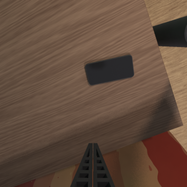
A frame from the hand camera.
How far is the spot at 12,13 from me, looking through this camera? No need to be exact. Approximately 15 in.
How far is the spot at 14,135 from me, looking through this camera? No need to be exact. Approximately 20 in.
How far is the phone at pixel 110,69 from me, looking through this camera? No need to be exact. Approximately 16 in.
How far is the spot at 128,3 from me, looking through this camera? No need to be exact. Approximately 14 in.
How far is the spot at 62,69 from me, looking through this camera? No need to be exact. Approximately 17 in.
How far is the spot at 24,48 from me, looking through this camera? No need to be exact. Approximately 16 in.
